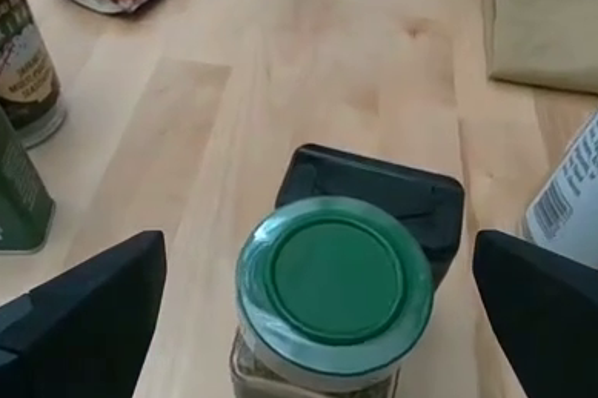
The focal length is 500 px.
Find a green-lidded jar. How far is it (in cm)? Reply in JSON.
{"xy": [332, 272], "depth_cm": 11.3}
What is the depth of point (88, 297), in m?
0.073
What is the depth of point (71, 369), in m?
0.068
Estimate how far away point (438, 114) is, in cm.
29.6
